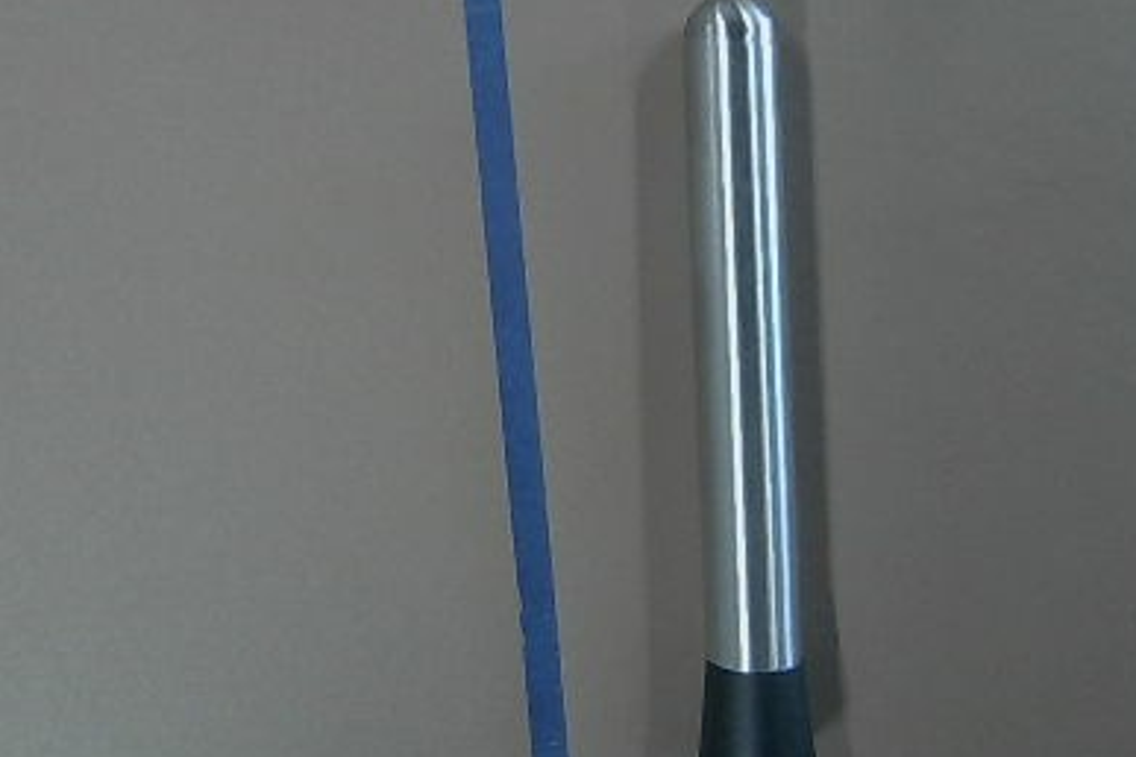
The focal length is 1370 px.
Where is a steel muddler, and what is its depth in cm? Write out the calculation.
Pixel: (755, 382)
Edge pixels: (699, 404), (793, 402)
Span in the image = sqrt((793 - 699)**2 + (404 - 402)**2) = 94 px
Real span ~ 2.5 cm
Distance from the camera = focal length * real span / span in the image = 1370 * 2.5 / 94 = 36.4 cm
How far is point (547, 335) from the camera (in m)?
0.364
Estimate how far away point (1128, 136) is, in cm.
37.0
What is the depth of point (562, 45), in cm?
35.9
